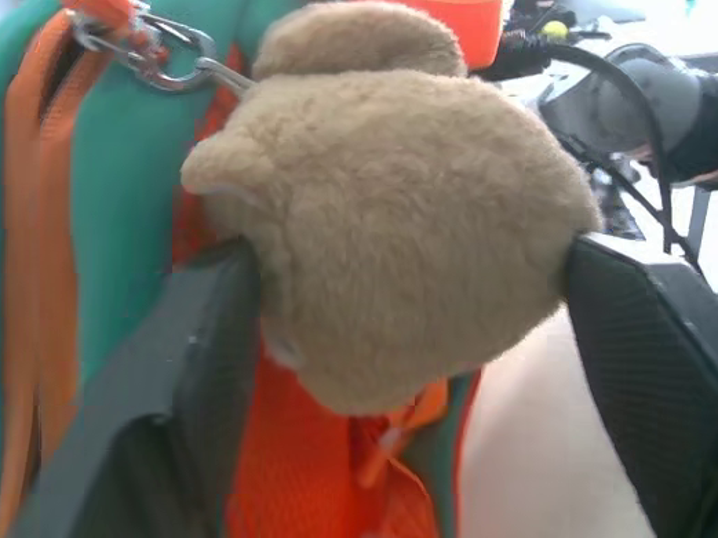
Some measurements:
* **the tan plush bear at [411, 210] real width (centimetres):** 6.8
